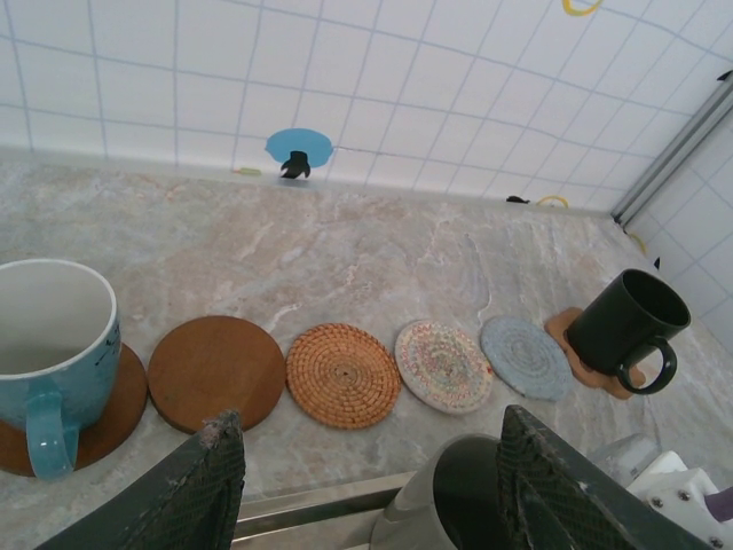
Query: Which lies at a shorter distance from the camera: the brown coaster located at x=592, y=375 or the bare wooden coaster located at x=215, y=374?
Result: Going with the bare wooden coaster.
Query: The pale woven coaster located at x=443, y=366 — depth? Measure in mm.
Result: Roughly 448 mm from the viewpoint.
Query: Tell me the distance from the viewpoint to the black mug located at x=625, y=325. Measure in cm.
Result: 46.3 cm, roughly.
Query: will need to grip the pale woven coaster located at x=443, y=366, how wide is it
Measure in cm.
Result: That'd be about 10.6 cm.
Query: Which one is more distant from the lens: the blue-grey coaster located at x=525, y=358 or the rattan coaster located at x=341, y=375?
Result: I think the blue-grey coaster.
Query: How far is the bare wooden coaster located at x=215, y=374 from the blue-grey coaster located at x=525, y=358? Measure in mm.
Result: About 322 mm apart.
